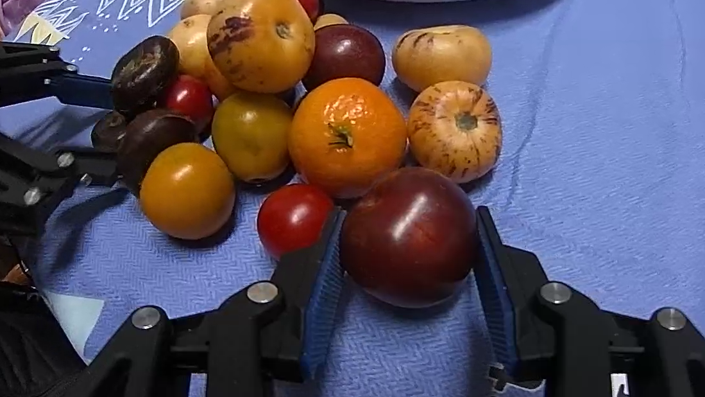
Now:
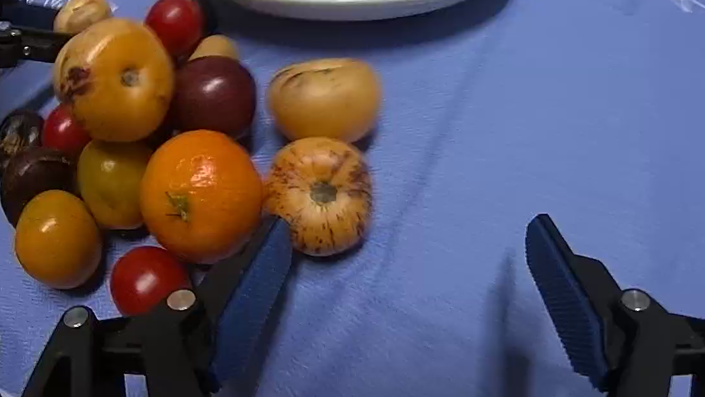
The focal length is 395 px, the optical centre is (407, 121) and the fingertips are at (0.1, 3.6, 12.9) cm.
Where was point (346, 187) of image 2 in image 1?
[484, 116]
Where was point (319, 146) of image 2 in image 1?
[458, 85]
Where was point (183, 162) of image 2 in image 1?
[342, 98]
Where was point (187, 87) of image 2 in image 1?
[322, 47]
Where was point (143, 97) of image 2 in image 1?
[295, 47]
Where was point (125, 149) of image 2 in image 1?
[266, 101]
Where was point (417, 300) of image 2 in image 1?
[544, 218]
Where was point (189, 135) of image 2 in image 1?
[337, 81]
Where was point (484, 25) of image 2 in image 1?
[553, 5]
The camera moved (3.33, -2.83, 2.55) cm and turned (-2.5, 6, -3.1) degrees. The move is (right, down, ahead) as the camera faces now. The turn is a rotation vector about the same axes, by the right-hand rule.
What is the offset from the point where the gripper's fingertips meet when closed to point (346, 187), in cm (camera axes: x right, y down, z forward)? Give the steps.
Same point in image 1: (484, 116)
Lens distortion: small
Corrected for the turn = (484, 116) rotated by (2.5, -6, 3.1) degrees = (442, 102)
Disparity in x = 442 - 346 = 96 px
Pixels from centre = 442 - 407 = 35 px
Depth = (focal length * move right - pixels from centre * move ahead) / disparity = (395 * 3.33 - 35 * 2.55) / 96 = (1315.35 - 89.25) / 96 = 1226.1 / 96 = 12.8 cm
Right of the camera = (x - centre x) * depth / focal length = (346 - 407) * 12.8 / 395 = -2.0 cm
Down from the camera = (y - centre y) * depth / focal length = (187 - 121) * 12.8 / 395 = 2.1 cm
Offset = (right, down, depth) - fingertips = (-2.0, 2.1, 12.8) - (0.1, 3.6, 12.9) = (-2.1, -1.5, -0.1) cm
Between the fingers? maybe
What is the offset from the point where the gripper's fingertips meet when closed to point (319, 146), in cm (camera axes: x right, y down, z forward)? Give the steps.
Same point in image 1: (458, 85)
Lens distortion: small
Corrected for the turn = (458, 85) rotated by (2.5, -6, 3.1) degrees = (419, 70)
Disparity in x = 419 - 319 = 100 px
Pixels from centre = 419 - 407 = 12 px
Depth = (focal length * move right - pixels from centre * move ahead) / disparity = (395 * 3.33 - 12 * 2.55) / 100 = (1315.35 - 30.6) / 100 = 1284.75 / 100 = 12.8 cm
Right of the camera = (x - centre x) * depth / focal length = (319 - 407) * 12.8 / 395 = -2.9 cm
Down from the camera = (y - centre y) * depth / focal length = (146 - 121) * 12.8 / 395 = 0.8 cm
Offset = (right, down, depth) - fingertips = (-2.9, 0.8, 12.8) - (0.1, 3.6, 12.9) = (-3.0, -2.8, -0.1) cm
Between the fingers? no
